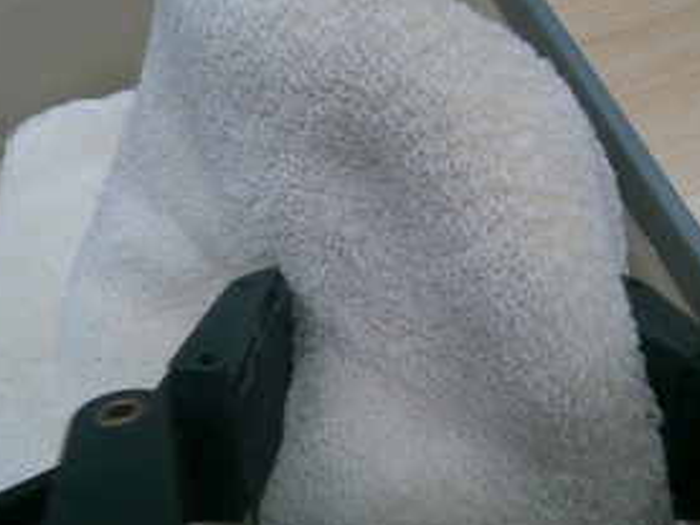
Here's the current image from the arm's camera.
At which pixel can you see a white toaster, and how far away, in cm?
I don't see any white toaster in this image.

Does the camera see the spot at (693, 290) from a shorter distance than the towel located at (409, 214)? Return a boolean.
False

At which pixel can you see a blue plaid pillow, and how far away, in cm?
The camera can't see the blue plaid pillow from here.

